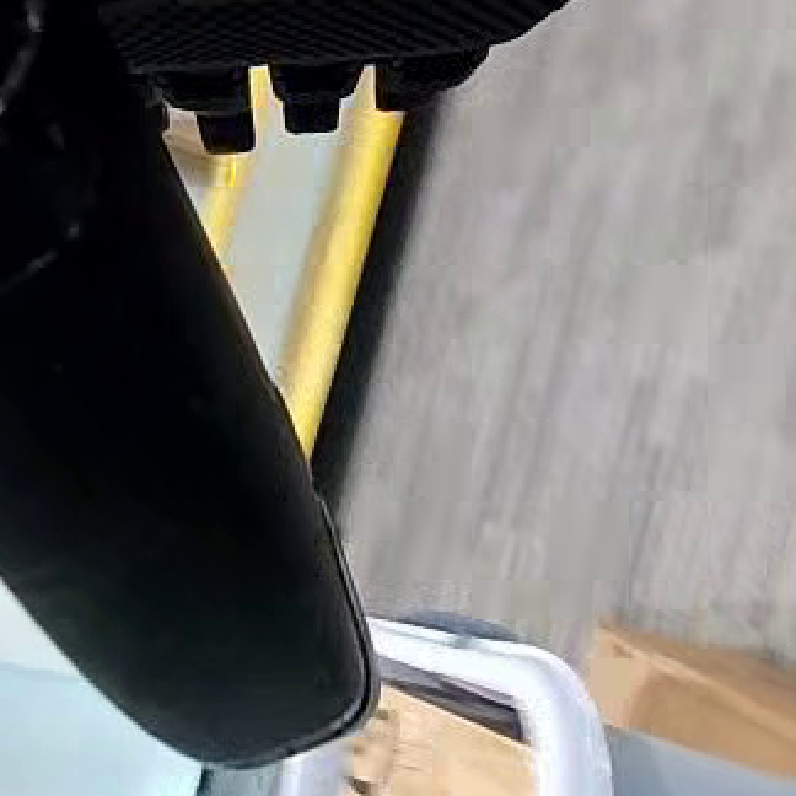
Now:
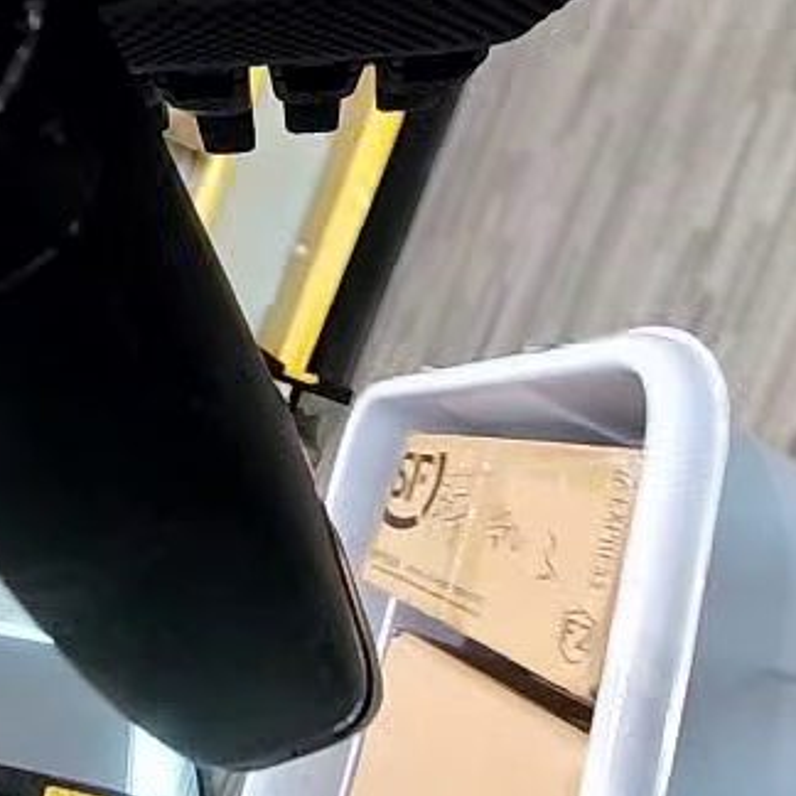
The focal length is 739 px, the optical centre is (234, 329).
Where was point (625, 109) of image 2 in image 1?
[556, 257]
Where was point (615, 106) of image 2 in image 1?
[547, 254]
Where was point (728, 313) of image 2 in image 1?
[678, 470]
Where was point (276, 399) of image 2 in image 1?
on the gripper
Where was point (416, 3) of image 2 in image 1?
on the gripper
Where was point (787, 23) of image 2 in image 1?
[685, 184]
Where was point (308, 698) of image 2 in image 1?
on the gripper
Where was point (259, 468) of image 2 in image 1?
on the gripper
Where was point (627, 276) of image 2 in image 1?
[583, 426]
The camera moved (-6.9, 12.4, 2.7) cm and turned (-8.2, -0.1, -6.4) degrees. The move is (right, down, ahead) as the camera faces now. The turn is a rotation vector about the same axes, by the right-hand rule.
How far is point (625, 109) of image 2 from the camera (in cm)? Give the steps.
In image 1: (556, 257)
Lens distortion: small
Without the rotation = (556, 257) rotated by (8.2, 0.1, 6.4) degrees = (576, 186)
Disparity in y = 186 − 109 = 77 px
Pixels from centre = 186 − 329 = -143 px
Depth = (focal length × move down − pixels from centre × move ahead) ÷ disparity = (739 × 12.4 − (-143) × 2.7) ÷ 77 = (9163.6 − (-386.1)) ÷ 77 = 9549.7 ÷ 77 = 124.0 cm
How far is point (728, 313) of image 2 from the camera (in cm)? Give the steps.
In image 1: (678, 470)
Lens distortion: small
Without the rotation = (678, 470) rotated by (8.2, 0.1, 6.4) degrees = (658, 410)
Disparity in y = 410 − 313 = 97 px
Pixels from centre = 410 − 329 = 81 px
Depth = (focal length × move down − pixels from centre × move ahead) ÷ disparity = (739 × 12.4 − 81 × 2.7) ÷ 97 = (9163.6 − 218.7) ÷ 97 = 8944.9 ÷ 97 = 92.2 cm
